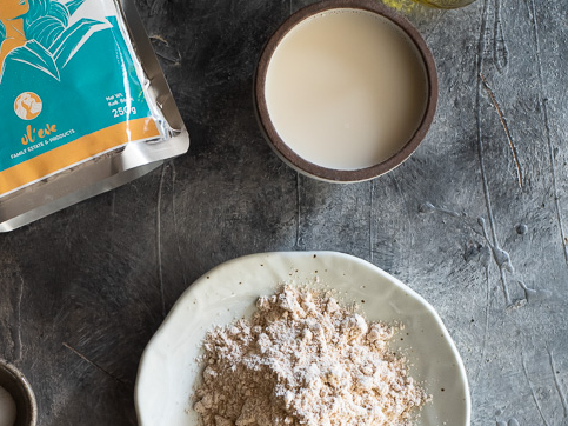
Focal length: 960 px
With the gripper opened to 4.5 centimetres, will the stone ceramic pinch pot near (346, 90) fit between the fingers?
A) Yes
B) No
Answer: B
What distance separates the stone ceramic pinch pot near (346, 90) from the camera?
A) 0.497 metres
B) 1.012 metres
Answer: A
